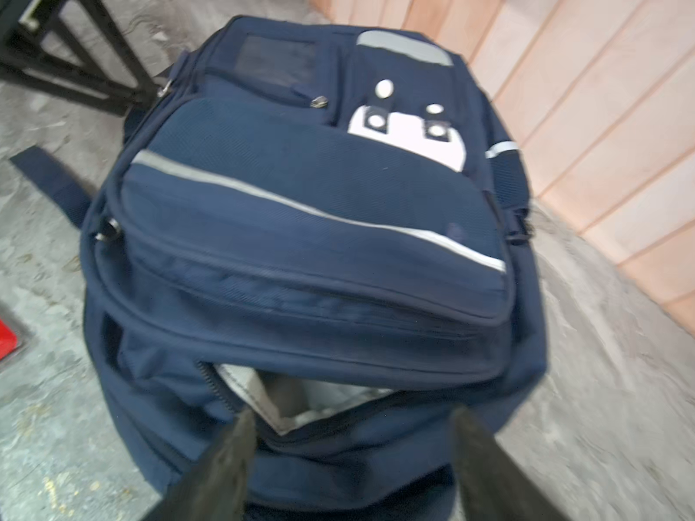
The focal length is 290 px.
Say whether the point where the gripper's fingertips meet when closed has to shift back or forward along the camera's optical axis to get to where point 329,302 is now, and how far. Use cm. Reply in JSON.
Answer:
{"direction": "forward", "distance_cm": 4.7}

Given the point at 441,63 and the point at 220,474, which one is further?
the point at 441,63

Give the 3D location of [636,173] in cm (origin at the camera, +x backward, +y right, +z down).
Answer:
(-36.6, 37.1, -10.4)

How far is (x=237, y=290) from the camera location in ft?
0.45

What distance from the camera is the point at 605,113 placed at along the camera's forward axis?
1.187 feet

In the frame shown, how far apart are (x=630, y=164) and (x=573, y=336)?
232mm

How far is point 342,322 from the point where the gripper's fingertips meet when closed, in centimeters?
5.2

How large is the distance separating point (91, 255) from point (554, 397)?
1.190 ft

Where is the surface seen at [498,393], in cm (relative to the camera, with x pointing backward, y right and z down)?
(-16.8, 8.7, 7.2)

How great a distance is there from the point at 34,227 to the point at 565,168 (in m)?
0.61

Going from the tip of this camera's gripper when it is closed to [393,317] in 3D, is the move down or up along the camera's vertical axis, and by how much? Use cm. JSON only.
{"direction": "up", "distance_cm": 2.2}

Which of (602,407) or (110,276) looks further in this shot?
(602,407)

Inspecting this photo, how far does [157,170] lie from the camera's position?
149 millimetres

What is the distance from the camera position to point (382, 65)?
0.31 metres

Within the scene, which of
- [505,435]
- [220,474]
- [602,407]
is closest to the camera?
[220,474]

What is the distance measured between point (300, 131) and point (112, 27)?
130 mm

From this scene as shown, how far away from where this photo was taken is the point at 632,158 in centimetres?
36.2

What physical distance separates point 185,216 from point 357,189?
0.322 feet

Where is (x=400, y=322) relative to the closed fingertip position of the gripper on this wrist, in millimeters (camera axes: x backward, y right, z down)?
(-55, 27, -19)

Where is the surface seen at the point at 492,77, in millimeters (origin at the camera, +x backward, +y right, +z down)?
(-432, 220, -261)

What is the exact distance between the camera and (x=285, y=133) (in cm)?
19.5

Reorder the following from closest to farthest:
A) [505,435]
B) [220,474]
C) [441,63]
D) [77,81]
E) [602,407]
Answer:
[220,474]
[77,81]
[505,435]
[602,407]
[441,63]

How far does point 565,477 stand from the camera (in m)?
0.24

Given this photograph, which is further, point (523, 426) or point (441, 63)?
point (441, 63)

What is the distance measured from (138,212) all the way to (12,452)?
16.6 cm

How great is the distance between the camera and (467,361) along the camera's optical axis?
0.16 meters

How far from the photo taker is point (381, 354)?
14.1cm
